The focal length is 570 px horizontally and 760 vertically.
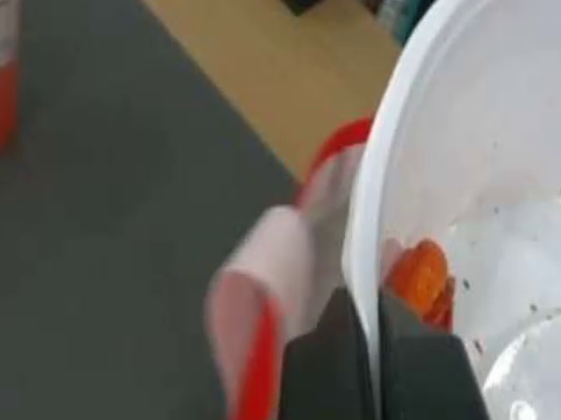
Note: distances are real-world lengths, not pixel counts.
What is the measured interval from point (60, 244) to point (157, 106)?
148 millimetres

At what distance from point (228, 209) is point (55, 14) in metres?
0.22

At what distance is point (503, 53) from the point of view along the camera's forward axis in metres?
0.18

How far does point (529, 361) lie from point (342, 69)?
0.51m

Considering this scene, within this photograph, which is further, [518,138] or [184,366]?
[184,366]

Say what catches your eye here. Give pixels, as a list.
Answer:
- bag handle (271, 304)

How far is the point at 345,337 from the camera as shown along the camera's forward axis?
11.3 centimetres

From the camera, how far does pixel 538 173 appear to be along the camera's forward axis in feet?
0.70

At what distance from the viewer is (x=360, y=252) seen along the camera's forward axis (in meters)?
0.13

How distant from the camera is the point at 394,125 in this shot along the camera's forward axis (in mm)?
137

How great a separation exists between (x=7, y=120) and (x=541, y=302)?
41.2 centimetres

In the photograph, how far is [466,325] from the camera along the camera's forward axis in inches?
8.08

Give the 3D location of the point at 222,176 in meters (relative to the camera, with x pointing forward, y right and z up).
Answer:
(0.541, -0.054, 0.022)

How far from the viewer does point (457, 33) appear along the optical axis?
160mm

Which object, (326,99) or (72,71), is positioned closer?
(72,71)

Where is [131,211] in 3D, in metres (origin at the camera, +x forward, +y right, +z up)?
(0.490, -0.126, -0.002)

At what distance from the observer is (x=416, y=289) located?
17.9 cm

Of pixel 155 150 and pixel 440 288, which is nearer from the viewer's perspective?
pixel 440 288
